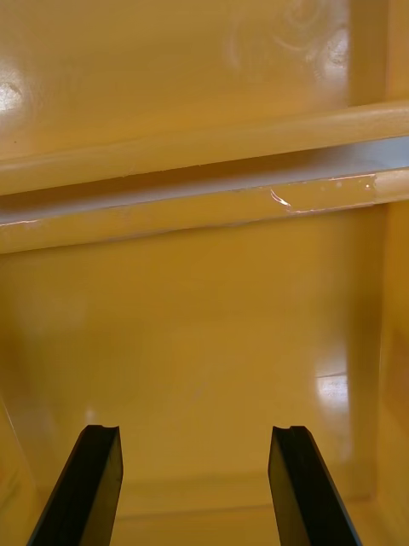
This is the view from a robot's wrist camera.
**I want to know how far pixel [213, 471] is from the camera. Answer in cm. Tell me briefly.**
Around 29 cm.

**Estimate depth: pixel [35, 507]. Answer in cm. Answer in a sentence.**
It's about 30 cm away.

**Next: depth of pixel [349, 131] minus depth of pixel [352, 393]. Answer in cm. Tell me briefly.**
Just about -11 cm.

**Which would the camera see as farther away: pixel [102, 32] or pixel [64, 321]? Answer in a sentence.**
The farther one is pixel [64, 321].

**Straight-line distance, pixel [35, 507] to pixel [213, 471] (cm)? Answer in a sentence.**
I'd say 16 cm.

